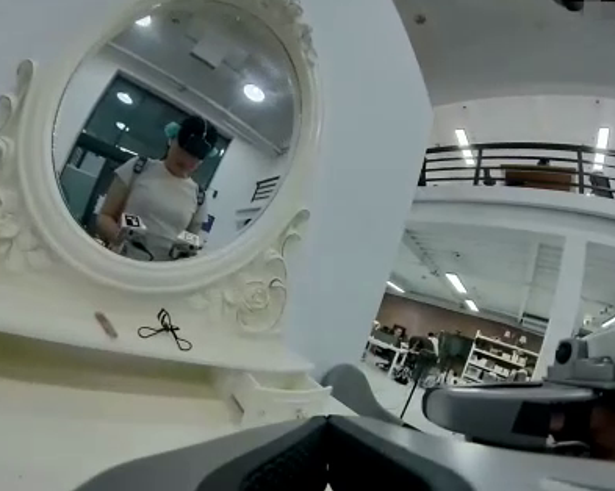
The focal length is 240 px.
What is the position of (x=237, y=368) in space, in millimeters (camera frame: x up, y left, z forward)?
(-189, 116, 333)

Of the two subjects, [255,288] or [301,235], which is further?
[301,235]

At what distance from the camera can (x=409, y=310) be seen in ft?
15.17

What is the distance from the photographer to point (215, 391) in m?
0.36

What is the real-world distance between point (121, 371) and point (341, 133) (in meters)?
0.75

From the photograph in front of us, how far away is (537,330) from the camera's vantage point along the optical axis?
3356mm

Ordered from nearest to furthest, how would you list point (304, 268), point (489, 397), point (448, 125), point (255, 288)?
point (489, 397)
point (255, 288)
point (304, 268)
point (448, 125)

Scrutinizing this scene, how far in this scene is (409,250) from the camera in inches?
154.15

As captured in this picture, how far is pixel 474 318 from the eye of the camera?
4123 mm

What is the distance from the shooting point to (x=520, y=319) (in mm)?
3624

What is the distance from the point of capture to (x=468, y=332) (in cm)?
403.4

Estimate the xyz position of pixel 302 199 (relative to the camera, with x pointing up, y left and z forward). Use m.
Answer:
(0.106, 0.011, 0.549)

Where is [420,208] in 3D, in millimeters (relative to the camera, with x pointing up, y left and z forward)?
(558, -1536, 3111)

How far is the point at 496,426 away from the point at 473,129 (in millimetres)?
4529

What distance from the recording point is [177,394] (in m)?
0.31

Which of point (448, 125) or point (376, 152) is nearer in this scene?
point (376, 152)

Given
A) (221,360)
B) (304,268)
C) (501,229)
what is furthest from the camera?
(501,229)

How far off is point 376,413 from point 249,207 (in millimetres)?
870

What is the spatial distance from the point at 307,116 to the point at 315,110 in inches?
0.98

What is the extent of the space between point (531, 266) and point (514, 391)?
4048mm

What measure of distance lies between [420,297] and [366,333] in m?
4.33

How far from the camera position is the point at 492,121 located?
2998mm

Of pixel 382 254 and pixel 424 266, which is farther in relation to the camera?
pixel 424 266
